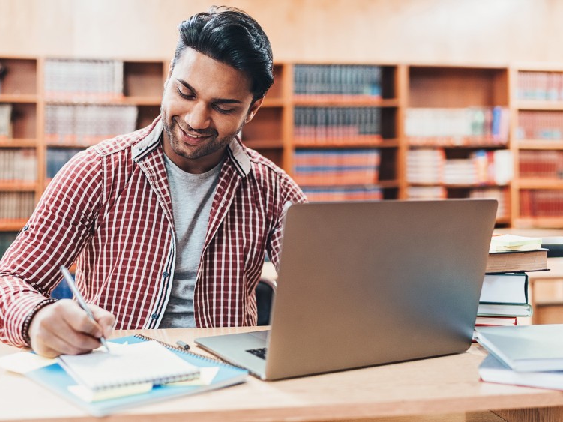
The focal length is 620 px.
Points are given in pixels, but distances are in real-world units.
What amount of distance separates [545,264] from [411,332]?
0.37 metres

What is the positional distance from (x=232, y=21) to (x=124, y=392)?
0.85 meters

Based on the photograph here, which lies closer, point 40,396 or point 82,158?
point 40,396

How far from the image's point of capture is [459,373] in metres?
0.88

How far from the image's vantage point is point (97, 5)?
460 centimetres

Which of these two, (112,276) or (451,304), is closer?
(451,304)

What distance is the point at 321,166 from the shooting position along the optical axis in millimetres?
4550

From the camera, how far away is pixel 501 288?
1109 mm

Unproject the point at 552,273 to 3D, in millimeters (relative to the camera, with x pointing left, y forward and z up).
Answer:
(-1108, 2531, -257)

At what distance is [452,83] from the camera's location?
4.96 metres

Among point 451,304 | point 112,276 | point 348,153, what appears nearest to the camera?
point 451,304

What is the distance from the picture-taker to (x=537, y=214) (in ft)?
16.0

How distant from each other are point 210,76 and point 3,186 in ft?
11.5

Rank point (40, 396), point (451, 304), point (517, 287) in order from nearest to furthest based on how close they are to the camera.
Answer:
point (40, 396) < point (451, 304) < point (517, 287)

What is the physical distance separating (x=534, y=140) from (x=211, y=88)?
13.5 feet

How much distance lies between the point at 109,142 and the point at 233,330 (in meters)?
0.55

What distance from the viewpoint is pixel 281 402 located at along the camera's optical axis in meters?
0.74

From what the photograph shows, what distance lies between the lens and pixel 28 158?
4337mm

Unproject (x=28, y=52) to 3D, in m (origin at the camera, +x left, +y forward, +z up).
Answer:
(1.87, 4.52, 1.16)

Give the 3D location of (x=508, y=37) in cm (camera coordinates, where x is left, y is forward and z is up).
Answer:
(-186, 506, 141)

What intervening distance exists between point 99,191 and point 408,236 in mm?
743

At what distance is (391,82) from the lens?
15.4 feet
